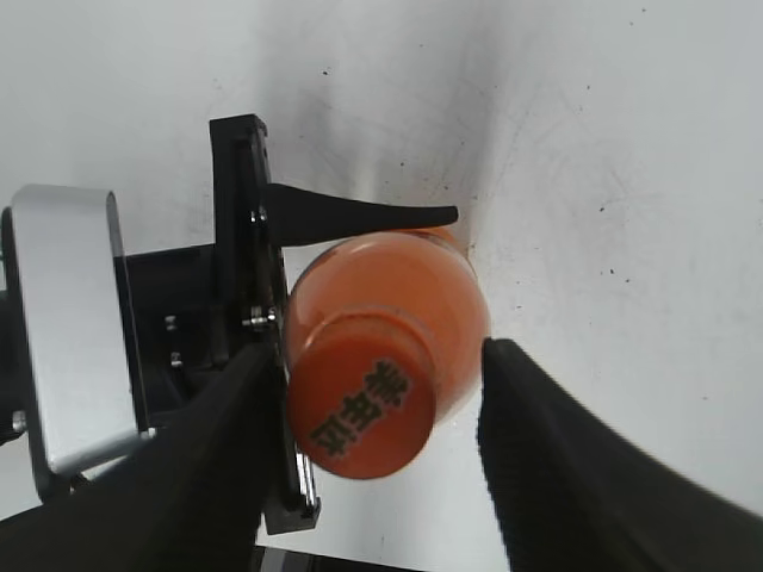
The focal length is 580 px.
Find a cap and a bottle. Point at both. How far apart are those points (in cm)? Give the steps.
Cap: pixel (361, 386), depth: about 10.7 cm
Bottle: pixel (388, 321), depth: about 11.3 cm
Gap across the image: about 1.2 cm
Depth gap = 11.3 - 10.7 = 0.6 cm
Total distance = sqrt(gap across the image^2 + depth gap^2) = sqrt(1.2^2 + 0.6^2) = 1.3 cm
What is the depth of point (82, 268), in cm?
14.4
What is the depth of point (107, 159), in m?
0.366
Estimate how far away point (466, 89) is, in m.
0.329
